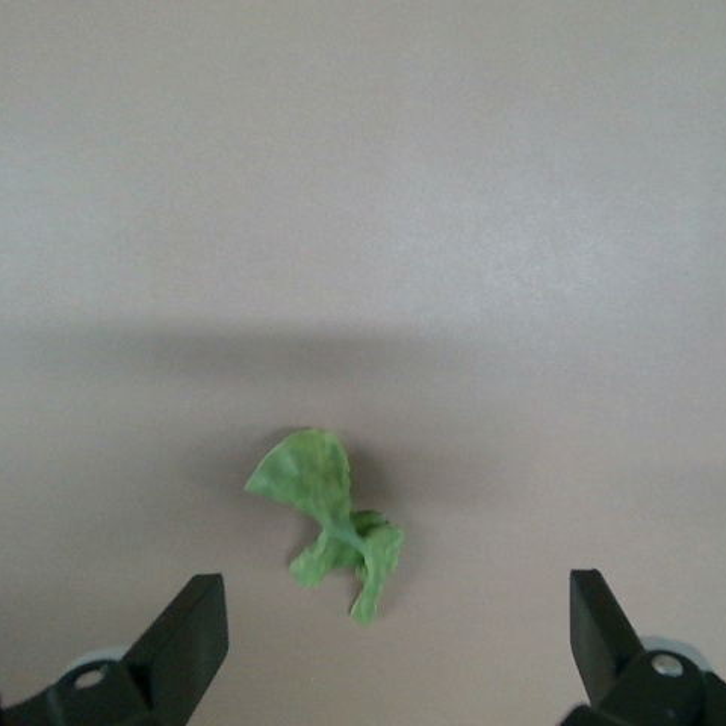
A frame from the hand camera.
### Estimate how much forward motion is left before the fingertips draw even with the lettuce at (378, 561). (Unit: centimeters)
18.5 centimeters

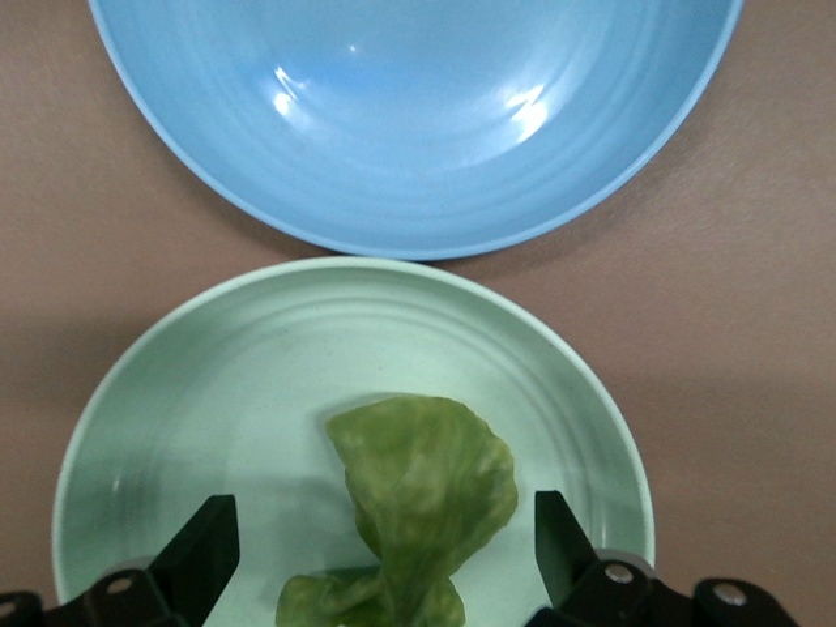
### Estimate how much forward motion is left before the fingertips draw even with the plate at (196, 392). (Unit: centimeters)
1.6 centimeters

